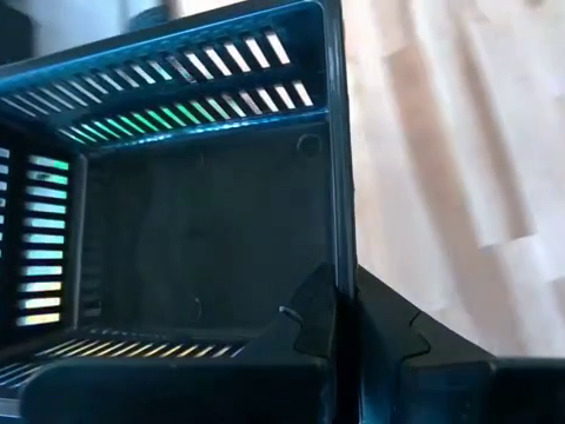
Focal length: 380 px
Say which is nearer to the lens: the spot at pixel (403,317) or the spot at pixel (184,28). spot at pixel (403,317)
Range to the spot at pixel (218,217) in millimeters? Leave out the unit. 201
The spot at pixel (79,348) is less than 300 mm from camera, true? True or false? True.
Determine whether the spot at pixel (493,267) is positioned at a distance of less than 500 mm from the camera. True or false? True.
